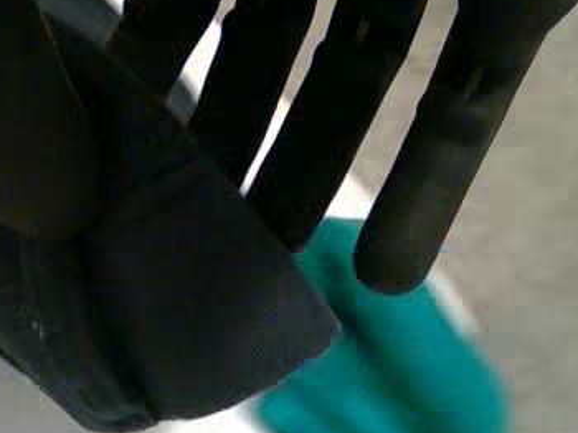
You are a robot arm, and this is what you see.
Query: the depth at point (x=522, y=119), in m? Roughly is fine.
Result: I'd say 0.63 meters.
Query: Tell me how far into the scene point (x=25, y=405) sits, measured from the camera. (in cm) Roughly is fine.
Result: 20 centimeters, roughly.
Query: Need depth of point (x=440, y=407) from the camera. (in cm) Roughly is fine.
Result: Around 28 centimeters.
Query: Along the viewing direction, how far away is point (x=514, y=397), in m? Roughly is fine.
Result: The depth is 0.72 meters.
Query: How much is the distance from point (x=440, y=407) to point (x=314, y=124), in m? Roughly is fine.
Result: Estimated: 0.18 meters.
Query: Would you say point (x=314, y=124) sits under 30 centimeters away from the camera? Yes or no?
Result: Yes
